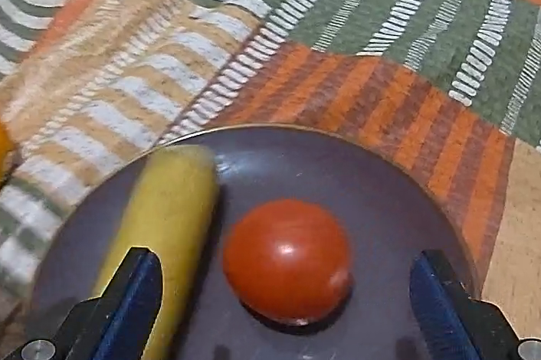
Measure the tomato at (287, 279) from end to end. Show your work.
Actual size ≈ 4.9 cm
Opposite edges: (287, 198), (287, 325)
Size in pixels = 325 − 198 = 127 px
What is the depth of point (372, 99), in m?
0.270
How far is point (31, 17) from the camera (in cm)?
35.9
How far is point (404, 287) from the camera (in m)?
0.181
